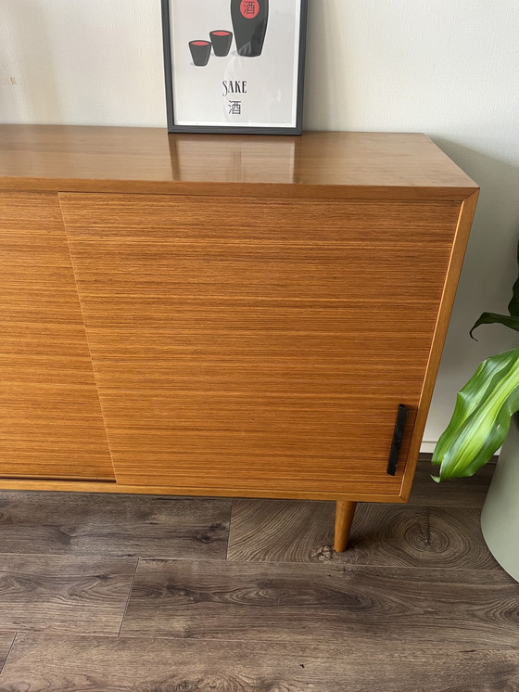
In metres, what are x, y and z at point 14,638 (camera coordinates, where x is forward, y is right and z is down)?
(1.08, -0.49, 0.59)

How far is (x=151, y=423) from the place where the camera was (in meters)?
1.02

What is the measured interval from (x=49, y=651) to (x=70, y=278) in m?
0.74

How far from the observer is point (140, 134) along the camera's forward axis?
106 cm

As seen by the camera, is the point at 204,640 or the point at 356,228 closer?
the point at 356,228

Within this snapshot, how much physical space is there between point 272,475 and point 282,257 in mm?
462

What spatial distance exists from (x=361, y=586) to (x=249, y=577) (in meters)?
0.25

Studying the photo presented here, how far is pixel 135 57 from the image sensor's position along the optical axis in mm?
1064

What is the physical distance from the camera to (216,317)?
887 mm

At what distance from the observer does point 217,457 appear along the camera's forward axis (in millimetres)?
1058

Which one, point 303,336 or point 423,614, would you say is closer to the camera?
point 303,336

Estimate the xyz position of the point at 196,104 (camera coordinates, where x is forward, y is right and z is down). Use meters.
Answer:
(1.05, -0.12, -0.47)

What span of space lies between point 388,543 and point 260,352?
65cm

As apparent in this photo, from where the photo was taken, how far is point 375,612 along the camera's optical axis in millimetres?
1135

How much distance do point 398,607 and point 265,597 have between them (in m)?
0.28

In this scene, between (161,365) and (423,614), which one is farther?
(423,614)

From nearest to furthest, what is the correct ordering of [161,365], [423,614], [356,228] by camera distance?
[356,228] < [161,365] < [423,614]

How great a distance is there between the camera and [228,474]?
42.5 inches

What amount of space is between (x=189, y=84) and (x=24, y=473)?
0.86m

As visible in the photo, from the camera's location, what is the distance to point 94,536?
1.29 metres

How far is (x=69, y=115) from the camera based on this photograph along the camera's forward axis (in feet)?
3.68

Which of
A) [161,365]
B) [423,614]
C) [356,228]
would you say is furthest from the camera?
[423,614]

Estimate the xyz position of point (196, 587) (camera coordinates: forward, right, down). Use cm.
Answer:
(118, -14, 53)
